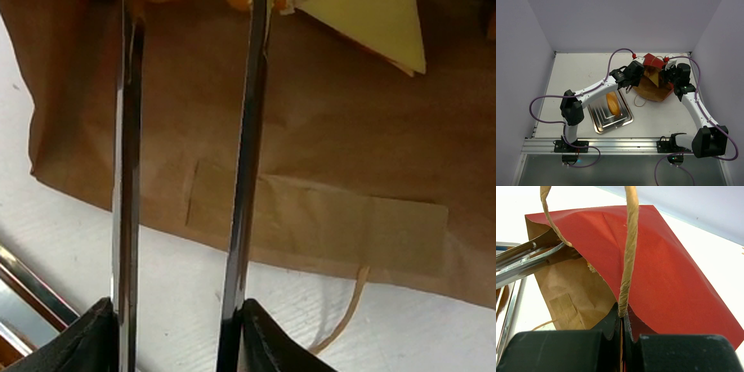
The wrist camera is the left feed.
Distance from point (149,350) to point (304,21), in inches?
9.3 inches.

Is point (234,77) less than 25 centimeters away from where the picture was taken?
No.

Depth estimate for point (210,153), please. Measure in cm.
30.0 centimeters.

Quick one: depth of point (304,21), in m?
0.340 meters.

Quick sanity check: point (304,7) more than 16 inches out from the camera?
No.

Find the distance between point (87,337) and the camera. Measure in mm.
103 millimeters.

